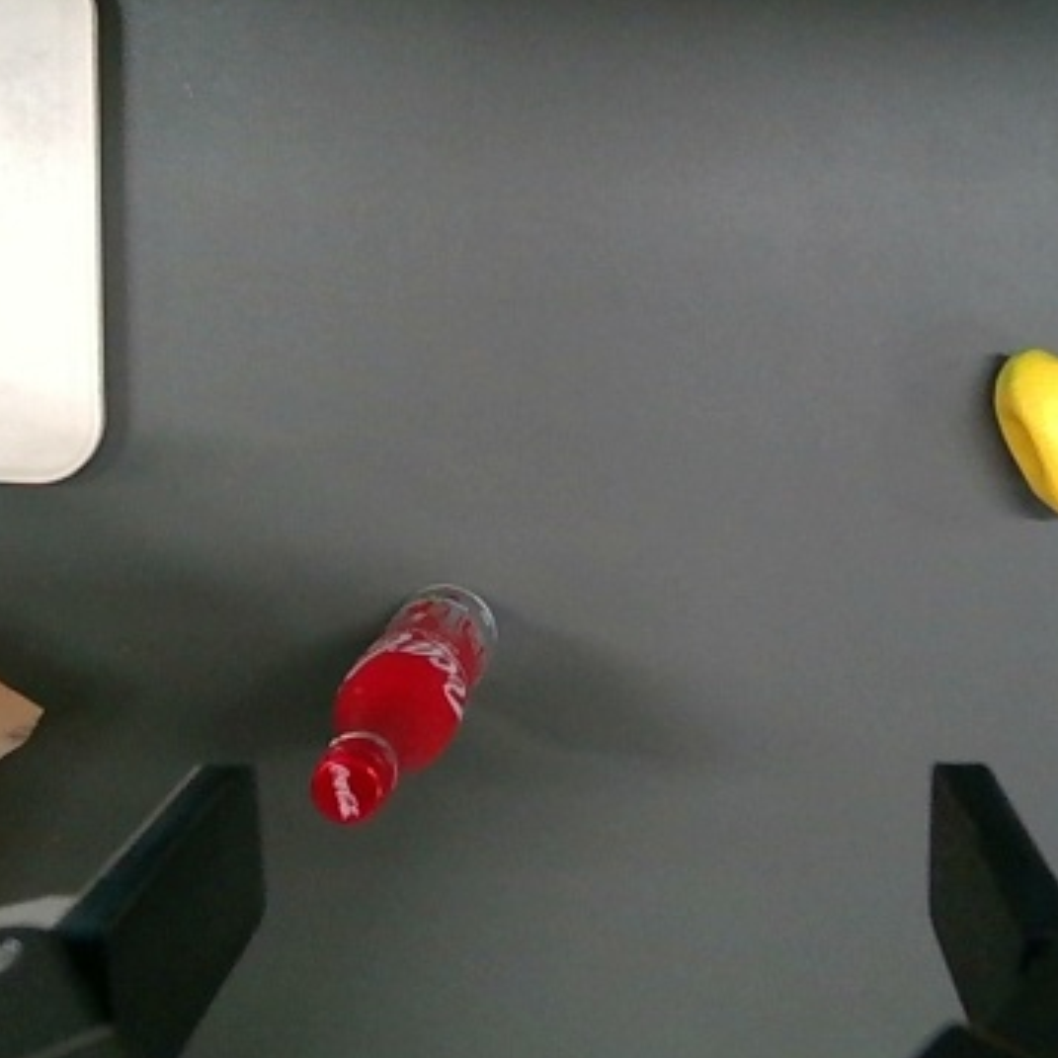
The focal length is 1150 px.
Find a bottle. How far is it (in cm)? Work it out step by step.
Position in the image: (407, 691)
Edges: (348, 679), (454, 732)
Apparent size = sqrt((454 - 348)^2 + (732 - 679)^2) = 119 px
Actual size: about 5.0 cm
Distance = focal length * actual size / apparent size = 1150 * 5.0 / 119 = 48.3 cm
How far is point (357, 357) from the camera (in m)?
0.587
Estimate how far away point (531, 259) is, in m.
0.582
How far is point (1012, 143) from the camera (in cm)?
57.6
